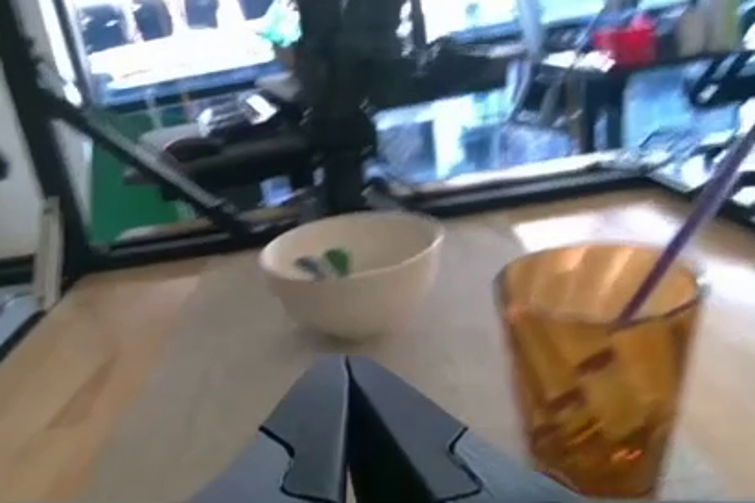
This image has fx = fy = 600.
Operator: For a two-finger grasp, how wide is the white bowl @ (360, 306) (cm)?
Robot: 12.9 cm
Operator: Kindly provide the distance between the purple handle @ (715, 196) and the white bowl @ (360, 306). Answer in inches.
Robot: 9.3 in
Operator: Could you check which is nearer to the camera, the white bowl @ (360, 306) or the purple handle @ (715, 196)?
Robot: the purple handle
